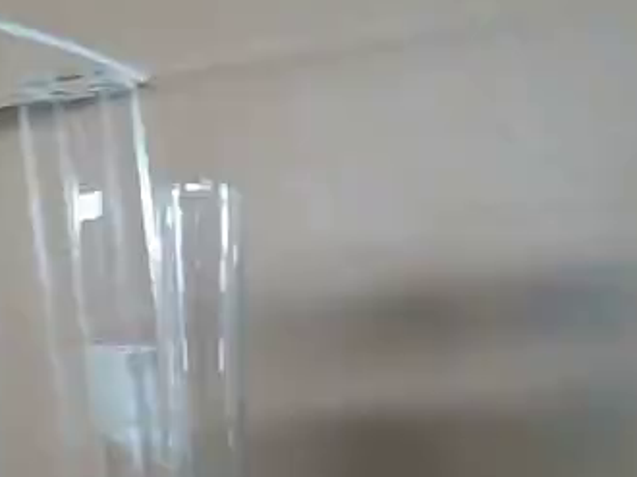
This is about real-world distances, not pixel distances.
The direct distance between the spot at pixel <273, 387> and the spot at pixel <110, 217> works out to 111 mm.
The depth of the spot at pixel <331, 234> is 338 mm.
The camera depth at the spot at pixel <265, 89> is 340 mm.
